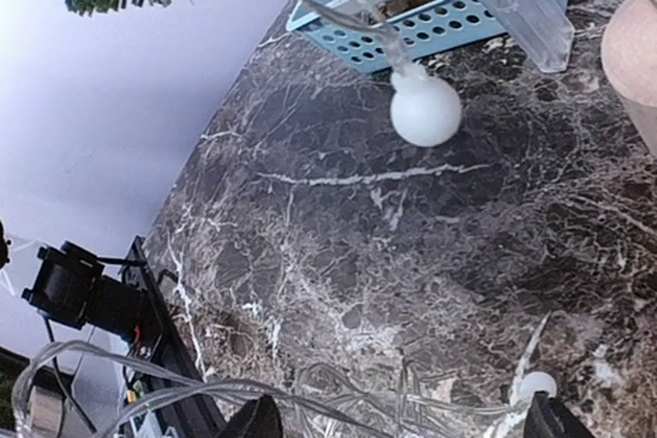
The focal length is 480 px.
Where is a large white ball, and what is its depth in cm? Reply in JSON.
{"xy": [424, 110], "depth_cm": 9.9}
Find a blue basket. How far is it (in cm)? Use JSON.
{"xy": [452, 21], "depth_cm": 31.4}
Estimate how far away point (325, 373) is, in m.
0.274
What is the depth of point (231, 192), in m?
0.496
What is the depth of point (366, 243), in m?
0.307
